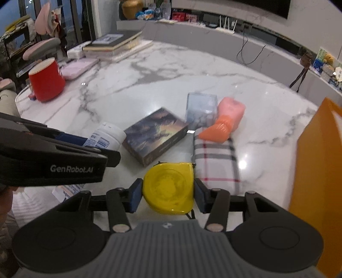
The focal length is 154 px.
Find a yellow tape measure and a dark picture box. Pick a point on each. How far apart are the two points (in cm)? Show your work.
Yellow tape measure: at (169, 188), depth ≈ 11.6 cm
Dark picture box: at (154, 137), depth ≈ 19.9 cm
Gap in the image plane ≈ 4.7 cm
Depth gap = 19.9 − 11.6 = 8.3 cm
Total distance = √(gap in the image plane² + depth gap²) = √(4.7² + 8.3²) = 9.5 cm
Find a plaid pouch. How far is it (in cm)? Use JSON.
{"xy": [216, 162], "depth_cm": 17.5}
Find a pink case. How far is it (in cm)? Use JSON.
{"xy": [77, 68], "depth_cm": 33.6}
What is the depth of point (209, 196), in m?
0.089
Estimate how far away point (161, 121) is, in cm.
21.5
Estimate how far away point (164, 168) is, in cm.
12.1
